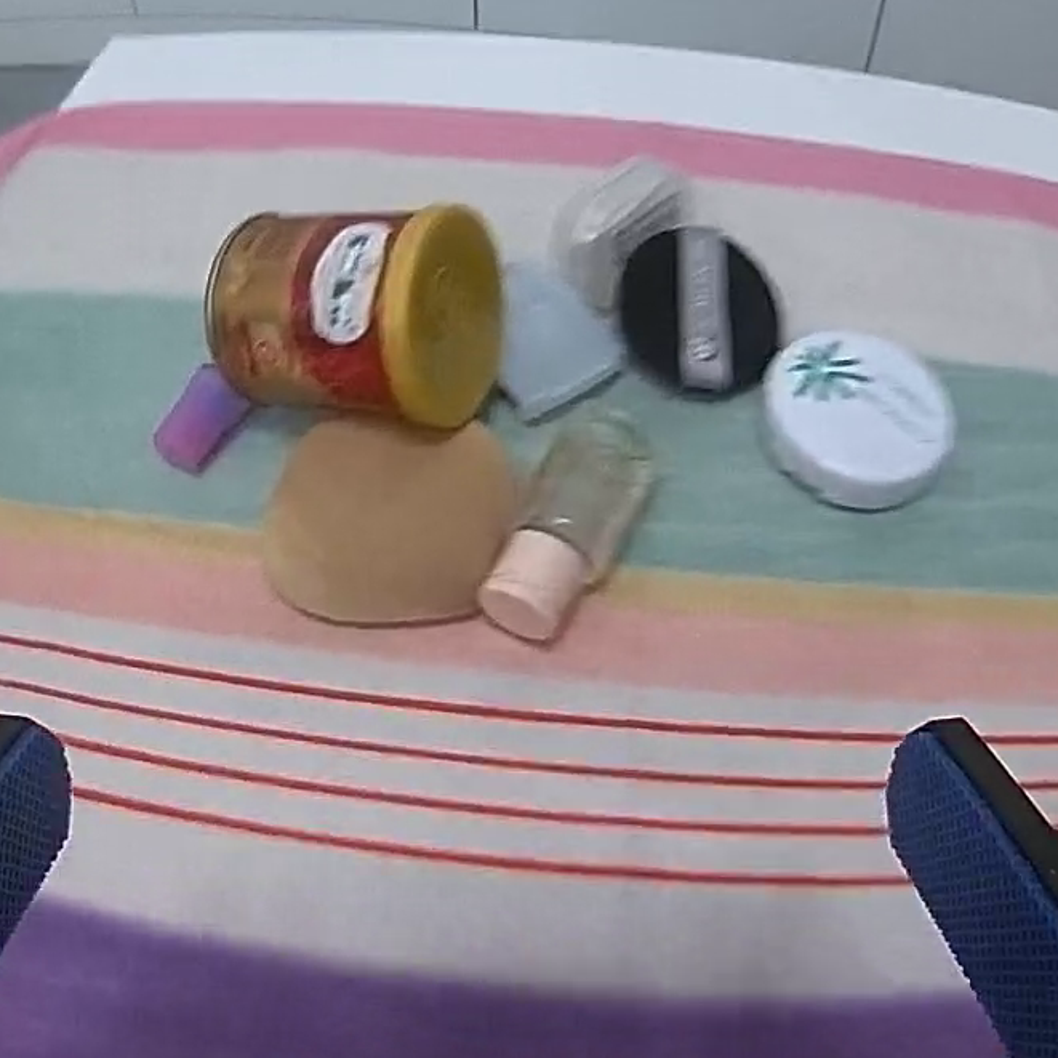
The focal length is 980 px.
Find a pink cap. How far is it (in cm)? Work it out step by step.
Pixel: (532, 585)
Endpoints: (507, 632), (561, 541)
Size in the image = √((561 − 507)² + (632 − 541)²) = 106 px
Real size ≈ 2.5 cm
Distance = focal length × real size / size in the image = 980 × 2.5 / 106 = 23.1 cm
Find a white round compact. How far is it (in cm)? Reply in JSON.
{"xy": [857, 423], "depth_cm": 25.6}
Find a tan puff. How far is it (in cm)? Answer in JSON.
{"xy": [389, 522], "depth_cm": 23.9}
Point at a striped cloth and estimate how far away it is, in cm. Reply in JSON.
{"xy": [485, 967], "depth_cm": 18.9}
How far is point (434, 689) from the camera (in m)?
0.229
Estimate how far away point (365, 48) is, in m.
0.402
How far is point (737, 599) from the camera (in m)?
0.242
